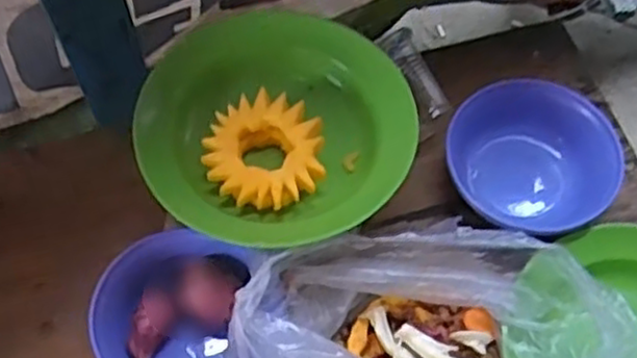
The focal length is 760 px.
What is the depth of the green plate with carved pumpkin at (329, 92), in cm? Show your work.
Opposite edges: (131, 127), (420, 127)
Real size ≈ 22.7 cm
Size in the image = 420 - 131 = 289 px
Distance = focal length × real size / size in the image = 760 × 22.7 / 289 = 59.7 cm
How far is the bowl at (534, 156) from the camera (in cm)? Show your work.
Opposite edges: (446, 156), (624, 156)
Real size ≈ 16.0 cm
Size in the image = 624 - 446 = 178 px
Distance = focal length × real size / size in the image = 760 × 16.0 / 178 = 68.3 cm
